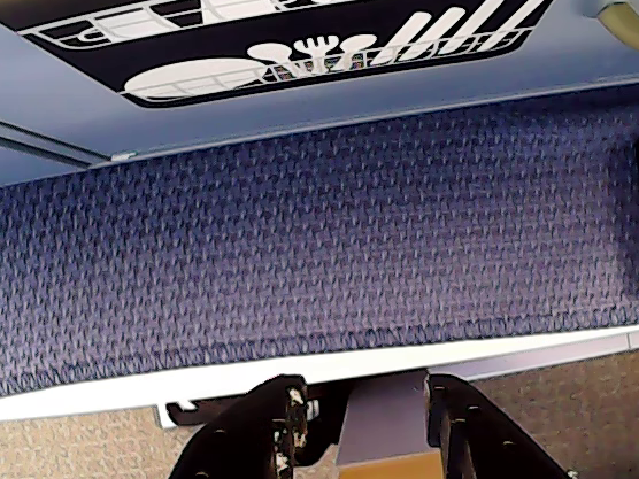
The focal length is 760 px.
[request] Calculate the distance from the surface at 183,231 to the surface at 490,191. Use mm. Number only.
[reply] 128
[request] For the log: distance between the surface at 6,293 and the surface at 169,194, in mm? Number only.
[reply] 84
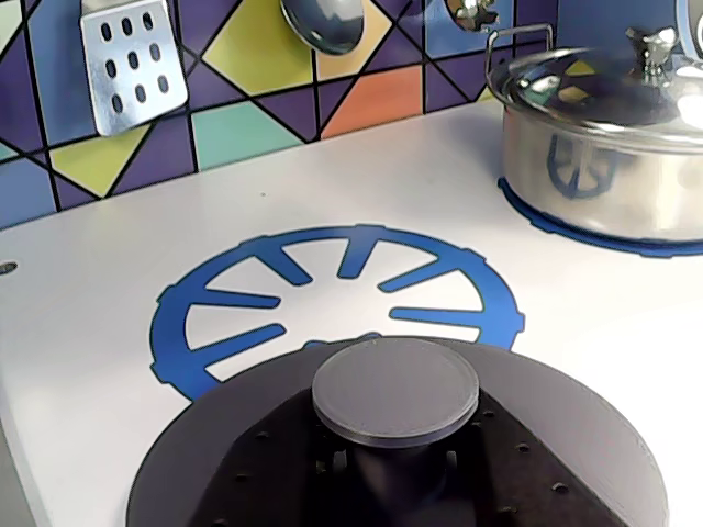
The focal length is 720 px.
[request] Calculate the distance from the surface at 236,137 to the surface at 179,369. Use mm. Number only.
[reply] 143
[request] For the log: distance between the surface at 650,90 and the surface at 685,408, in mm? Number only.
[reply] 112
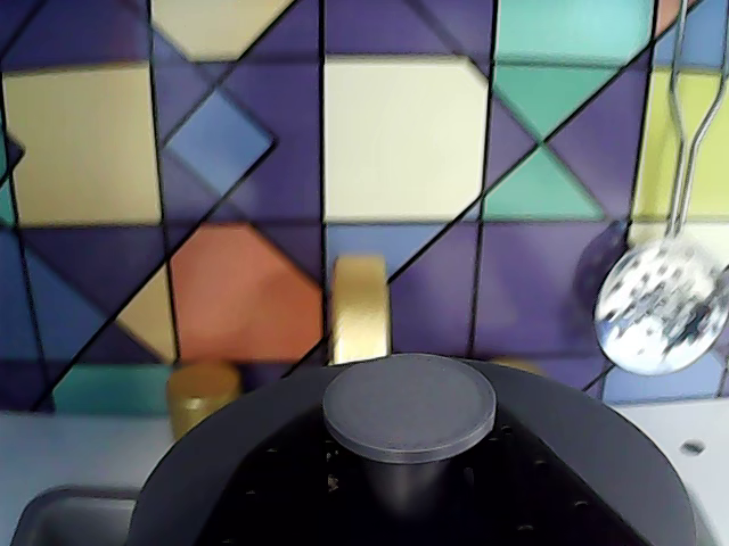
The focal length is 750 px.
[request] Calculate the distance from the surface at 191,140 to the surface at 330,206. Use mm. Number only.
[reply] 51
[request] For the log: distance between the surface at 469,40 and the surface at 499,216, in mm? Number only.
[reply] 62
